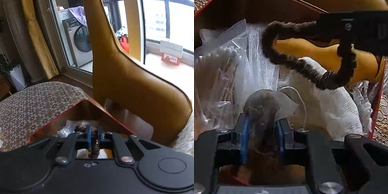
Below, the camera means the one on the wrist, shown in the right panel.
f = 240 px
d(the spot at pixel (311, 14), the brownish pouch seen at (262, 104)): 132mm
distance camera to the brownish pouch seen at (262, 104): 135mm
relative depth the spot at pixel (355, 1) wrt the spot at pixel (311, 14): 258mm
farther-by the spot at pixel (377, 132) vs the spot at pixel (367, 122): 75mm
farther one between the spot at pixel (245, 17) and the spot at pixel (368, 185): The spot at pixel (245, 17)
the spot at pixel (340, 107) depth from viewpoint: 155mm
straight-line distance the spot at pixel (340, 107) to the spot at pixel (368, 185): 94mm
measured distance the spot at pixel (367, 122) to the spot at pixel (355, 1): 402mm
